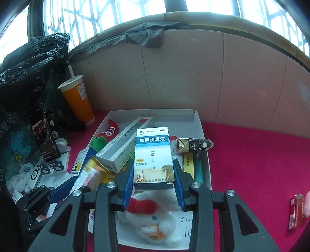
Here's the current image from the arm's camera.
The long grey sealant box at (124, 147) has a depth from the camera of 203 millimetres.
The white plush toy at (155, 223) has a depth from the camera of 111 millimetres.
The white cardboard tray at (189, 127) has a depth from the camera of 307 millimetres.
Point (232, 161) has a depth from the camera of 218 millimetres.
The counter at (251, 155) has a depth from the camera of 213 millimetres.
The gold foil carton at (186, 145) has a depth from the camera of 166 millimetres.
